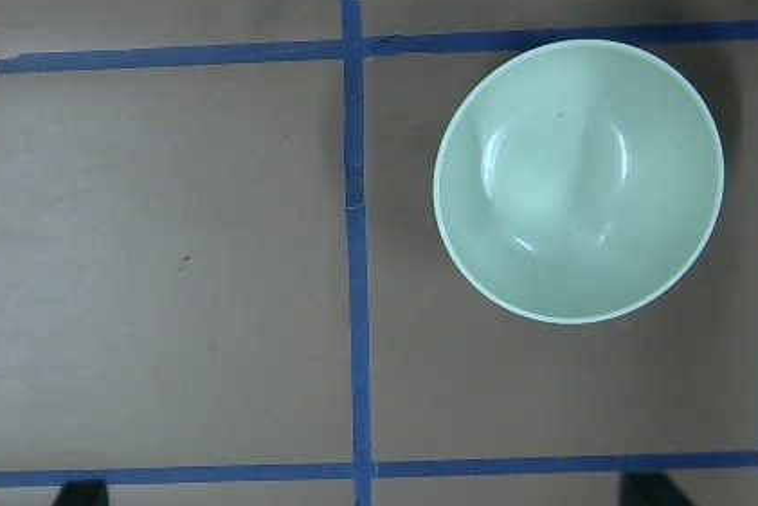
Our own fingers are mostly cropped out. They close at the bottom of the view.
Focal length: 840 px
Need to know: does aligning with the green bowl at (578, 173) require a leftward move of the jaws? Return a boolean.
false
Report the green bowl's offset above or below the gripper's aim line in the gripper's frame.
1.4 inches up
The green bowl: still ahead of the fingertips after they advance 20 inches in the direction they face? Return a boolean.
false
